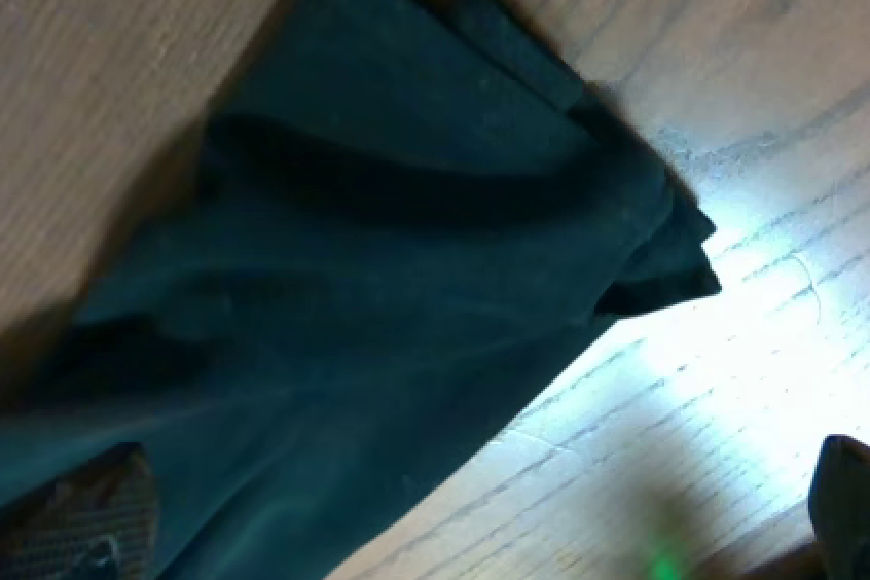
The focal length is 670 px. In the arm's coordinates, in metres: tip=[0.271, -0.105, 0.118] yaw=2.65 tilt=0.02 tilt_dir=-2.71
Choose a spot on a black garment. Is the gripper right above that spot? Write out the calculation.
Black garment: at (435, 221)
Spot straight below the gripper: (474, 212)
Error right in the picture ≈ -0.012 m
Error up in the picture ≈ -0.003 m
Picture right, in the arm's axes = (cos(yaw), sin(yaw)) = (cos(2.65), sin(2.65)) = (-0.882, 0.472)
Picture up, in the arm's axes = (-sin(yaw), cos(yaw)) = (-0.472, -0.882)
Move = error right × picture right + error up × picture up = -0.012 × (-0.882, 0.472) + (-0.003) × (-0.472, -0.882) = (0.012, -0.003) m
Goal = tip + move = (0.271, -0.105) + (0.012, -0.003) = (0.283, -0.108) m
Length of the move = √(0.012² + (-0.003)²) = 0.012 m
Lined up (within 0.02 m)? 0.012 < 0.02, so yes
